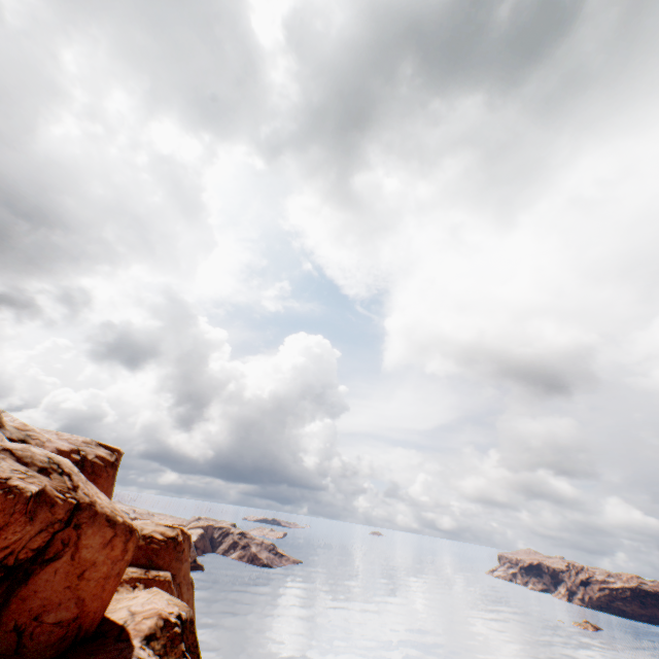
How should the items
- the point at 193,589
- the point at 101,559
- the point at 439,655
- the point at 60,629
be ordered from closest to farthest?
the point at 60,629 → the point at 101,559 → the point at 193,589 → the point at 439,655

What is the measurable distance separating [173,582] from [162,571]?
2.63 meters

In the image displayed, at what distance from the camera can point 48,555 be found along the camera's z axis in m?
23.4

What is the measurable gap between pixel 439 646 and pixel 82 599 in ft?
277

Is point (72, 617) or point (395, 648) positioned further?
point (395, 648)

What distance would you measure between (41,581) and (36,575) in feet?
2.06

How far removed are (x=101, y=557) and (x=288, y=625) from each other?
6825 cm

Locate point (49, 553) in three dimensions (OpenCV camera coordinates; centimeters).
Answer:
(-1987, 1592, 2342)

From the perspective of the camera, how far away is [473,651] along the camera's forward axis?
2963 inches

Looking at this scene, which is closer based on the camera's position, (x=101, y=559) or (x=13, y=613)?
(x=13, y=613)

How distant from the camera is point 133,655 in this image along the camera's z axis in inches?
933

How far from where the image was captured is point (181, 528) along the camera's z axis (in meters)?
50.3

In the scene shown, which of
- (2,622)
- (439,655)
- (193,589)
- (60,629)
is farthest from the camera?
(439,655)

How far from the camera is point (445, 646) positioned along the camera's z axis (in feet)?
249

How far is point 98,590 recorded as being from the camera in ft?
84.8

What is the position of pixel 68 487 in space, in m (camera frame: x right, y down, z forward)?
(-20.39, 12.34, 25.73)

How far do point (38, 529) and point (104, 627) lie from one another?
11.6 metres

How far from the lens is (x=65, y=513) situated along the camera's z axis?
23953mm

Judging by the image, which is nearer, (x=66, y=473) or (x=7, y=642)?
(x=7, y=642)

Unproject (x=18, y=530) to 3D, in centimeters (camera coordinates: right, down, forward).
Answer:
(-1956, 1264, 2069)

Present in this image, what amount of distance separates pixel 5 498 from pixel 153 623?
16.1m

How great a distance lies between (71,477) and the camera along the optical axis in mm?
26781

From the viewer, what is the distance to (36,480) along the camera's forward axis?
2322 centimetres
